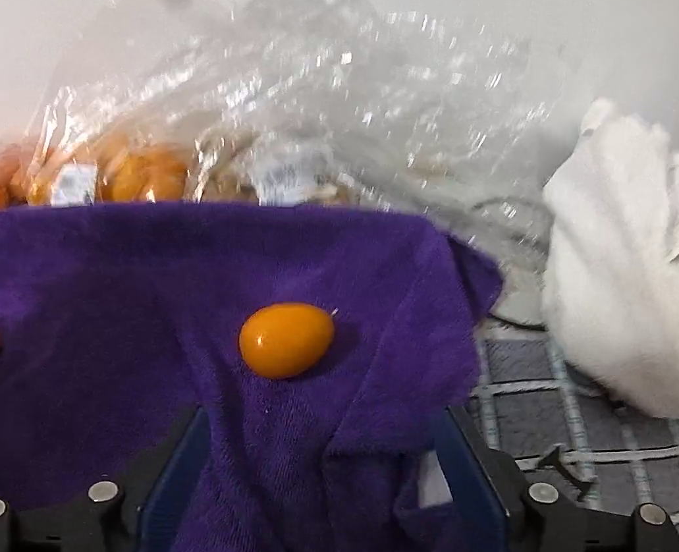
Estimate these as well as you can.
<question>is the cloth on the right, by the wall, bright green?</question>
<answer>No, it's white.</answer>
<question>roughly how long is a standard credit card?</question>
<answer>A standard credit card is about 8.6 cm long.</answer>
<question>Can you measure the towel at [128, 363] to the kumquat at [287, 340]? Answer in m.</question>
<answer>0.083</answer>
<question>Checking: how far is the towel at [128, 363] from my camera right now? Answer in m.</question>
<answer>0.176</answer>
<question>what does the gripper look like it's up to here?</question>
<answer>It seems to be about to pick up the small orange fruit, or to have just put it down.</answer>
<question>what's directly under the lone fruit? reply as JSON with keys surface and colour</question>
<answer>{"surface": "towel", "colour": "purple"}</answer>
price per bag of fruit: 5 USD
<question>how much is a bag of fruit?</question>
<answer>5 USD</answer>
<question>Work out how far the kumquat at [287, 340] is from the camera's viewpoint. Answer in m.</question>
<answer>0.165</answer>
